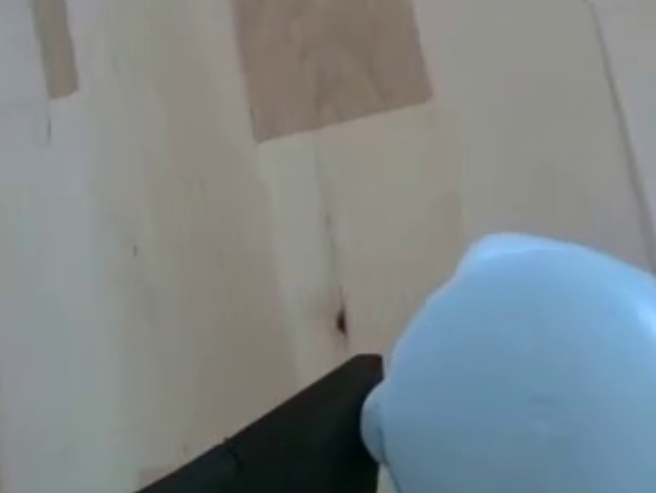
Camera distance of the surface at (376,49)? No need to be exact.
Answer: Close to 18 cm.
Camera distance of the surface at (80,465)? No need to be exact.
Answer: Close to 19 cm.
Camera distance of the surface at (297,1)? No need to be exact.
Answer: Close to 19 cm.
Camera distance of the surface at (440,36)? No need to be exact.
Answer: Close to 18 cm.
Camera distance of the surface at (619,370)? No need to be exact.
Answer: Close to 8 cm.
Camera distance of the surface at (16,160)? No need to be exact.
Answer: Close to 21 cm.
